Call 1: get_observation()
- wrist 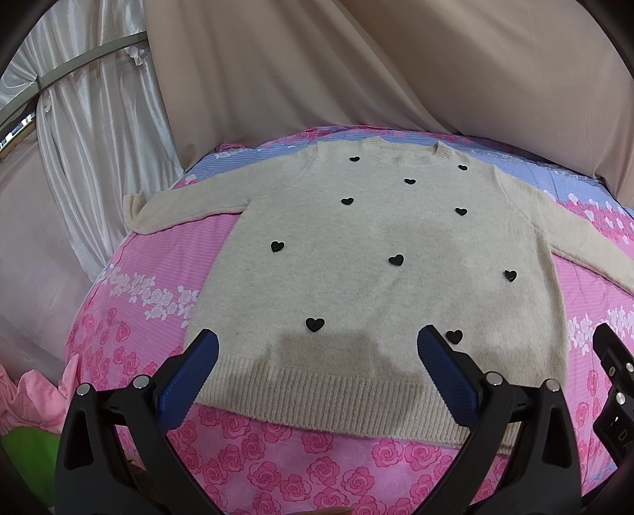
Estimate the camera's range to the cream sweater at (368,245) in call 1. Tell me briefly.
30.5cm or so.
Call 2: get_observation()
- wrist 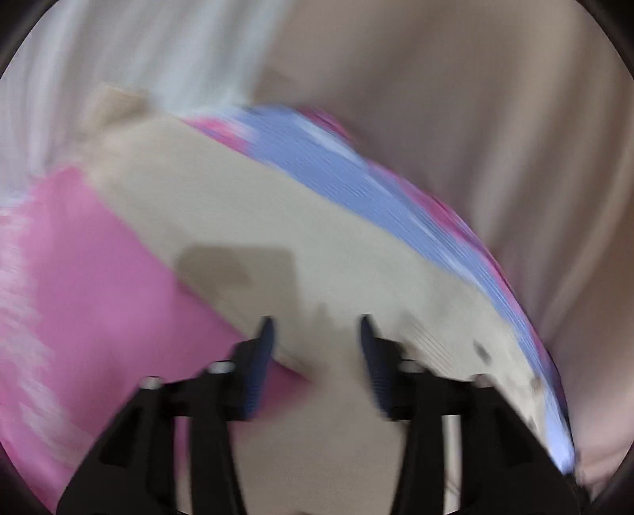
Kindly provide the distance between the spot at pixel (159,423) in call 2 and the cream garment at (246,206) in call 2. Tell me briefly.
~17.8cm
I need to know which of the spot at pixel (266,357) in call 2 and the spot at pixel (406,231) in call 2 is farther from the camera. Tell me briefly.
That's the spot at pixel (406,231) in call 2.
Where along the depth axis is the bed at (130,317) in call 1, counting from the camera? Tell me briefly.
Approximately 29.4cm.
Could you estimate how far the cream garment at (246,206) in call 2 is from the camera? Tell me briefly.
The depth is 20.0cm.
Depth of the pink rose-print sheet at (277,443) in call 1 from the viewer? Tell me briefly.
Looks like 17.8cm.
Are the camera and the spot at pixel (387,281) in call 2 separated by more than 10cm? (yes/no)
Yes.
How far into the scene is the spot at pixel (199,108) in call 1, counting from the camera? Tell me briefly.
Maybe 48.9cm.
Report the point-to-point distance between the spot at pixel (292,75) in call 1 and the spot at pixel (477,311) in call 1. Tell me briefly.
I get 59.9cm.
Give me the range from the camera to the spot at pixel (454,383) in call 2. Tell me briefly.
I'd say 7.1cm.
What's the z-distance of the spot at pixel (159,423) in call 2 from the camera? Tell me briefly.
Estimated at 5.2cm.
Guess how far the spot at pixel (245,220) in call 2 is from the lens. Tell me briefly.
Roughly 19.3cm.
